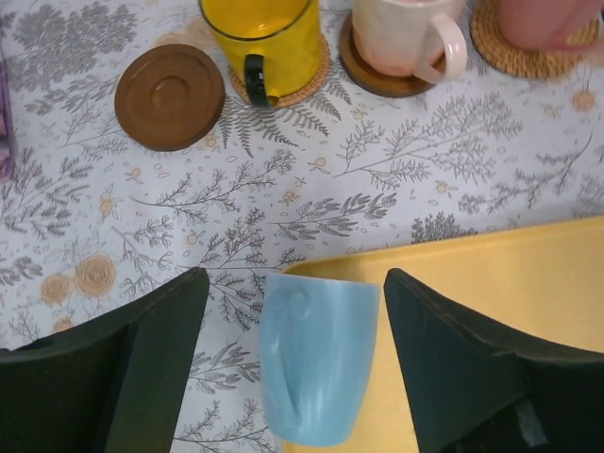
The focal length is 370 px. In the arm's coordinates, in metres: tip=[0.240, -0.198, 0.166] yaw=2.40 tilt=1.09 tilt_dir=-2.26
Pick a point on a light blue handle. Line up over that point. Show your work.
Light blue handle: pixel (277, 302)
Where the gripper would land: (309, 287)
Offset right in the image ≈ -0.019 m
Offset up in the image ≈ -0.008 m
Image right, in the arm's axes = (cos(yaw), sin(yaw)) = (cos(2.40), sin(2.40)) = (-0.737, 0.675)
Image up, in the arm's axes = (-sin(yaw), cos(yaw)) = (-0.675, -0.737)
Move = offset right × image right + offset up × image up = -0.019 × (-0.737, 0.675) + (-0.008) × (-0.675, -0.737) = (0.019, -0.007) m
Goal = tip + move = (0.240, -0.198) + (0.019, -0.007) = (0.259, -0.205) m
Distance to move = √(0.019² + (-0.007)²) = 0.02025 m
Lined up already (within 0.02 m)? 0.02025 ≥ 0.02, so no
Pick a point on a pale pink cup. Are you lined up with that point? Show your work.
Pale pink cup: pixel (401, 35)
Where the gripper would land: (309, 287)
Offset right in the image ≈ 0.068 m
Offset up in the image ≈ 0.185 m
Image right, in the arm's axes = (cos(yaw), sin(yaw)) = (cos(2.40), sin(2.40)) = (-0.737, 0.675)
Image up, in the arm's axes = (-sin(yaw), cos(yaw)) = (-0.675, -0.737)
Move = offset right × image right + offset up × image up = 0.068 × (-0.737, 0.675) + 0.185 × (-0.675, -0.737) = (-0.175, -0.090) m
Goal = tip + move = (0.240, -0.198) + (-0.175, -0.090) = (0.065, -0.288) m
Distance to move = √((-0.175)² + (-0.090)²) = 0.197 m
Lined up (within 0.02 m)? 0.197 ≥ 0.02, so no
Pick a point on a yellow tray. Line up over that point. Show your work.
Yellow tray: pixel (535, 278)
Where the gripper would land: (309, 287)
Offset right in the image ≈ 0.172 m
Offset up in the image ≈ 0.010 m
Image right, in the arm's axes = (cos(yaw), sin(yaw)) = (cos(2.40), sin(2.40)) = (-0.737, 0.675)
Image up, in the arm's axes = (-sin(yaw), cos(yaw)) = (-0.675, -0.737)
Move = offset right × image right + offset up × image up = 0.172 × (-0.737, 0.675) + 0.010 × (-0.675, -0.737) = (-0.134, 0.109) m
Goal = tip + move = (0.240, -0.198) + (-0.134, 0.109) = (0.106, -0.089) m
Distance to move = √((-0.134)² + 0.109²) = 0.173 m
Lined up already (within 0.02 m)? 0.173 ≥ 0.02, so no
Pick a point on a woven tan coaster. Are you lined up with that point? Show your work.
Woven tan coaster: pixel (512, 60)
Where the gripper would land: (309, 287)
Offset right in the image ≈ 0.176 m
Offset up in the image ≈ 0.202 m
Image right, in the arm's axes = (cos(yaw), sin(yaw)) = (cos(2.40), sin(2.40)) = (-0.737, 0.675)
Image up, in the arm's axes = (-sin(yaw), cos(yaw)) = (-0.675, -0.737)
Move = offset right × image right + offset up × image up = 0.176 × (-0.737, 0.675) + 0.202 × (-0.675, -0.737) = (-0.266, -0.030) m
Goal = tip + move = (0.240, -0.198) + (-0.266, -0.030) = (-0.026, -0.228) m
Distance to move = √((-0.266)² + (-0.030)²) = 0.268 m
Lined up (within 0.02 m)? 0.268 ≥ 0.02, so no
